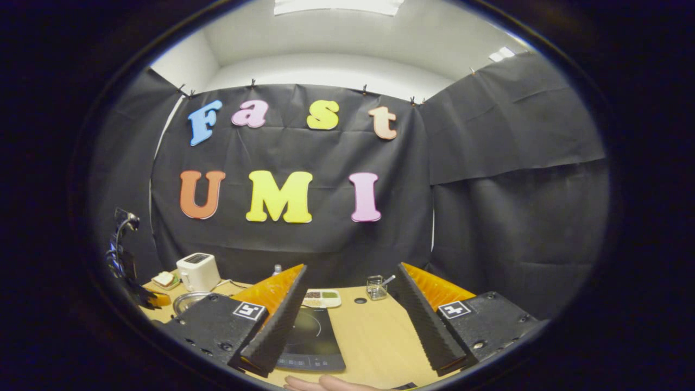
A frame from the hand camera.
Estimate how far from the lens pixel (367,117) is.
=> approximately 112.0 cm
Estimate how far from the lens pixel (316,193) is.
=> approximately 95.2 cm
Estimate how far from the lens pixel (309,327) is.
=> approximately 39.4 cm
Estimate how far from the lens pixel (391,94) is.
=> approximately 126.8 cm
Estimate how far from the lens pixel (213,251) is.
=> approximately 72.3 cm
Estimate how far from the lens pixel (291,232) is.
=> approximately 88.2 cm
